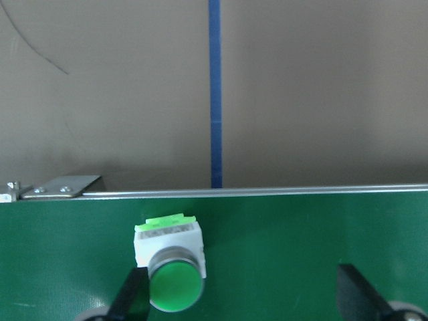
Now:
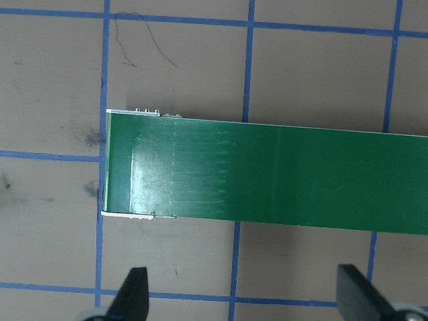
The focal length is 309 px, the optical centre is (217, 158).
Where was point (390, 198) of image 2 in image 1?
out of view
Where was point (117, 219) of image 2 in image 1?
out of view
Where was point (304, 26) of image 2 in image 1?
out of view
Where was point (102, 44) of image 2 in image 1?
out of view
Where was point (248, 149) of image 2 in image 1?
[233, 251]
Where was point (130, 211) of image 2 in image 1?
out of view
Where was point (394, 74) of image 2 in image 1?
out of view
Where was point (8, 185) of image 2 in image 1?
out of view
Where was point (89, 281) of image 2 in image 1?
out of view
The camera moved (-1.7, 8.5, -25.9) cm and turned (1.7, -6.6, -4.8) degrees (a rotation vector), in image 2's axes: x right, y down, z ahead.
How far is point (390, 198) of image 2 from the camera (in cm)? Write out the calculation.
Match in image 1: out of view, so can't triangulate
Estimated depth ≈ 47.1 cm
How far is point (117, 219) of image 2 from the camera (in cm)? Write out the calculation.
Match in image 1: out of view, so can't triangulate
Estimated depth ≈ 54.3 cm
